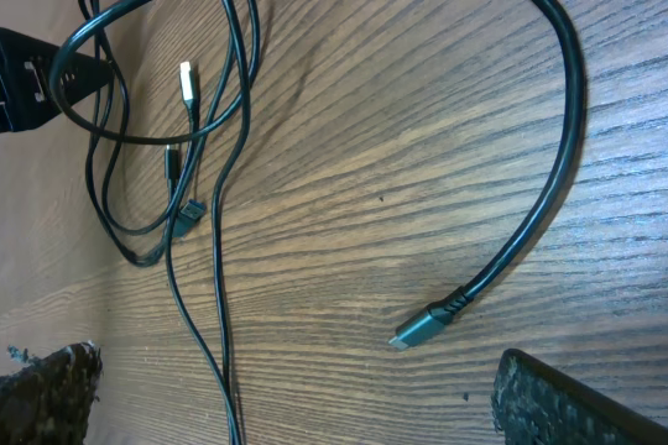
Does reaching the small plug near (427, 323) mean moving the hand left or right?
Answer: right
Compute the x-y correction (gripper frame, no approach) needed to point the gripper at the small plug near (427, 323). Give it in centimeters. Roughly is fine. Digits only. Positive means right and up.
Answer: [5, -3]
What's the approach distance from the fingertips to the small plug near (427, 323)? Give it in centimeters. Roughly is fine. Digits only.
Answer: 6
